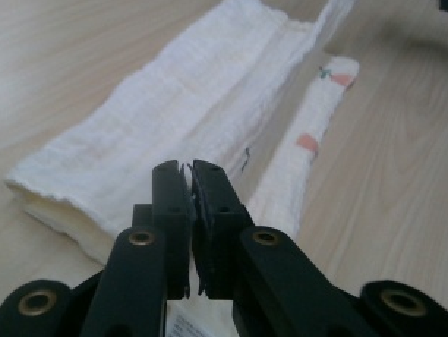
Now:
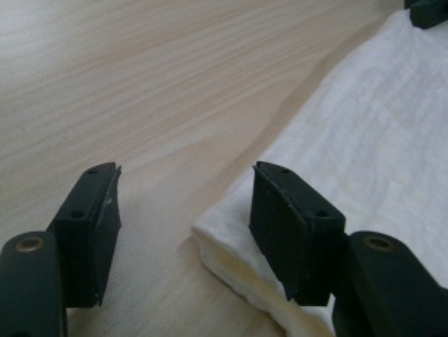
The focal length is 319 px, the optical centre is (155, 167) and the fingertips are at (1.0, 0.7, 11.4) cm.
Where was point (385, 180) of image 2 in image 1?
[171, 126]
